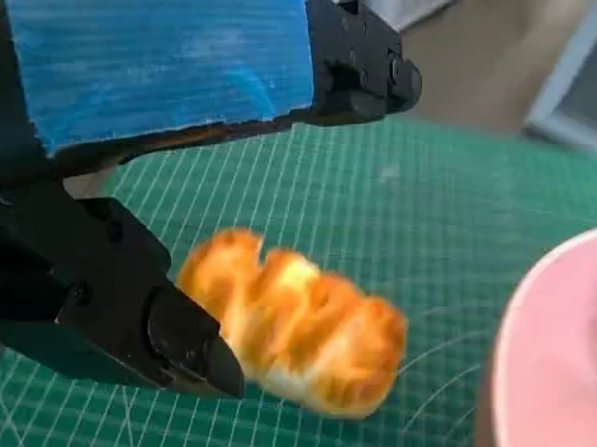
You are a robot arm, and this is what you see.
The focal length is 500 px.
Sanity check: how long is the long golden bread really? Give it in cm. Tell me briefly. Roughly 11.0cm at its longest.
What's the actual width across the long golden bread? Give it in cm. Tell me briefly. Somewhere near 5.8cm.
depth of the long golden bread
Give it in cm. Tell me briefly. Around 21.3cm.
